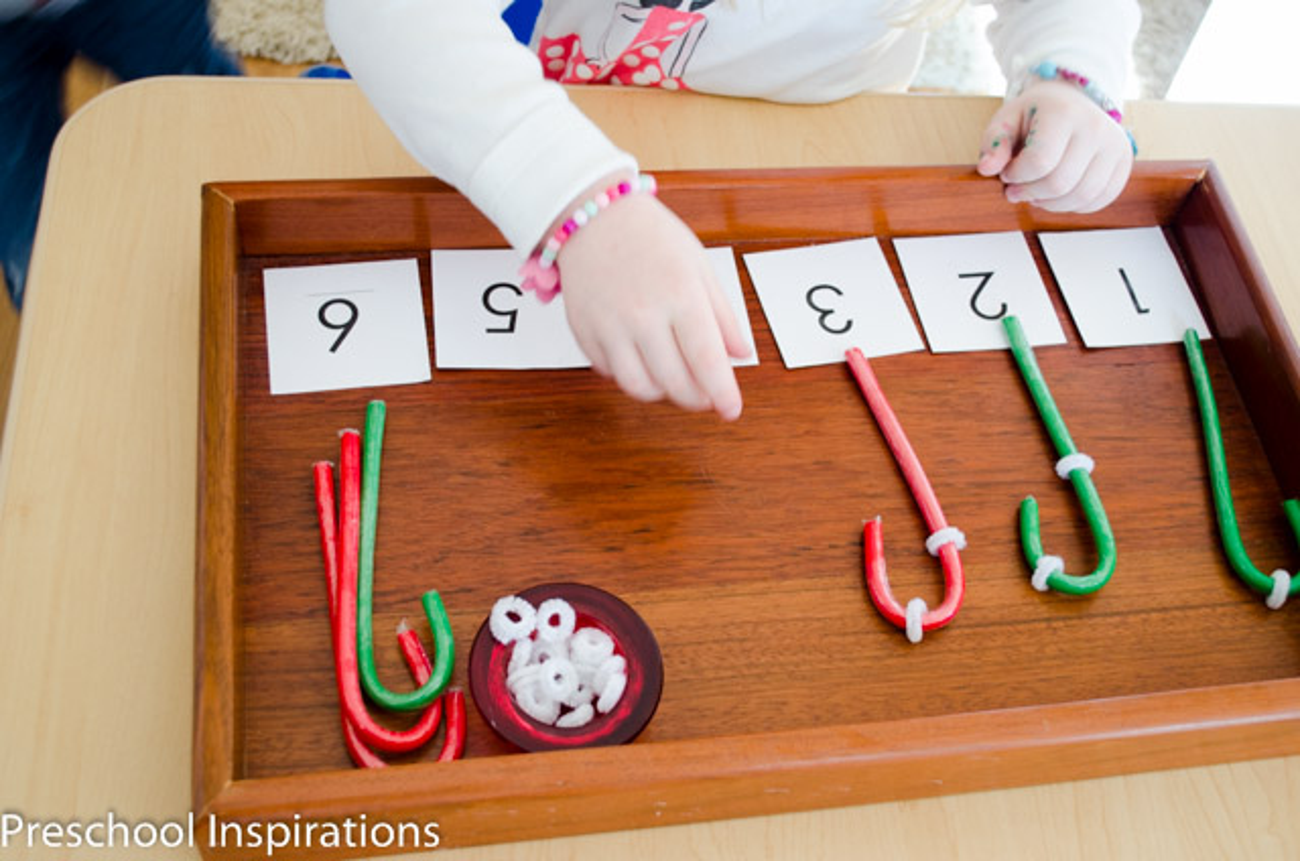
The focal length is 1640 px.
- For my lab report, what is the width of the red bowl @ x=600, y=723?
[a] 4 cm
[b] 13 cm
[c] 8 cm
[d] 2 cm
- [c]
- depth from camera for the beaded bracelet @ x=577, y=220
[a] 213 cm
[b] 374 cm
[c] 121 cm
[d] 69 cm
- [d]
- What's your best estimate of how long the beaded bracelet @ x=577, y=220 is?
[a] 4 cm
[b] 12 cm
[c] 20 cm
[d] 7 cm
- [d]
